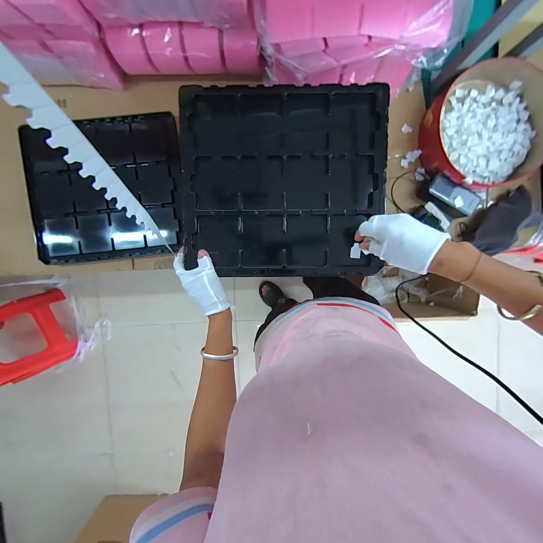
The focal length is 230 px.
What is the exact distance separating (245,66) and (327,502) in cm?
73.4

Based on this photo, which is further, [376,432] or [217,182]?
[217,182]

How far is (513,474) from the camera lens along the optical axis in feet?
0.46

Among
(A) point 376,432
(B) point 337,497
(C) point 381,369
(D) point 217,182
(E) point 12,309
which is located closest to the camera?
(B) point 337,497

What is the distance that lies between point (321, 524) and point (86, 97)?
3.018 ft

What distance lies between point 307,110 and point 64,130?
0.36m

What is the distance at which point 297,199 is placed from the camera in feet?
1.42

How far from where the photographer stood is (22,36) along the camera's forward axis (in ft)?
1.46

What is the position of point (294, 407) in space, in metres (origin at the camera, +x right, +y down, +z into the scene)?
(0.022, 0.127, 0.216)

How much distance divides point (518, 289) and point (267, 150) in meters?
0.41

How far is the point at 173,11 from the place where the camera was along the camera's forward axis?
0.42 metres

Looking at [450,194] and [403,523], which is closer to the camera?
[403,523]

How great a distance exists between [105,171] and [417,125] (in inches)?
27.62

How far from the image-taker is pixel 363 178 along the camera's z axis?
427mm

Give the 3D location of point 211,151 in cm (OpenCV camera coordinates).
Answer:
(-11.0, -21.8, 42.4)

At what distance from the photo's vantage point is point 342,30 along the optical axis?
0.40 meters

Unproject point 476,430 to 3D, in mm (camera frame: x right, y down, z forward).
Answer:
(147, 114, 166)

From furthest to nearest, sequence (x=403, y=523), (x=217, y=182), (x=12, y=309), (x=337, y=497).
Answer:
(x=12, y=309) > (x=217, y=182) > (x=337, y=497) > (x=403, y=523)

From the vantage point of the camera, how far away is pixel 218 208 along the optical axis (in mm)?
430

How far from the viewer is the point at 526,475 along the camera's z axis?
0.453 feet

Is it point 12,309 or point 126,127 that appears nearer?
point 126,127

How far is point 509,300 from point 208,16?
0.67 m

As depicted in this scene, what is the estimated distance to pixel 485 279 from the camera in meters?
0.30
